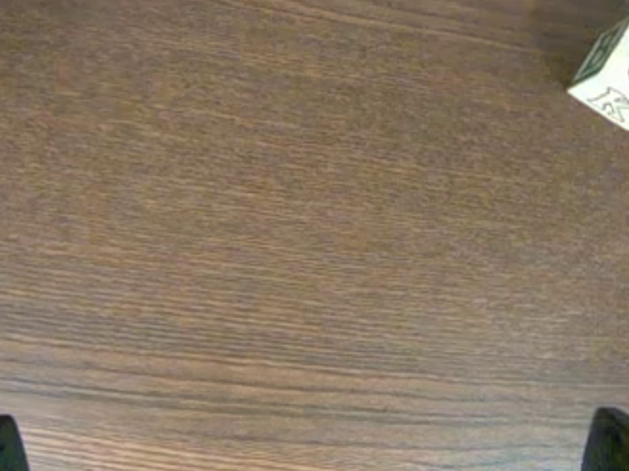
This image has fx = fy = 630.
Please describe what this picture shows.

The picture shows a mostly bare brown wood-grain surface, with part of a pale object bearing dark markings at the upper right and dark gripper tips at the lower corners.

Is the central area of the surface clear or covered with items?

The central area of the surface is clear.

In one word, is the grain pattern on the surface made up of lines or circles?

Lines

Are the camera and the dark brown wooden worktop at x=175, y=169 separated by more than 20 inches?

No

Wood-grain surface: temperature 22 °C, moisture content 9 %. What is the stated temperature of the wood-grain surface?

22 °C

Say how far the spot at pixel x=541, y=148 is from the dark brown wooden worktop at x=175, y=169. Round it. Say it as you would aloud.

Six inches

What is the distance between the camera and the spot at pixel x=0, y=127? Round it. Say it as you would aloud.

Ten inches

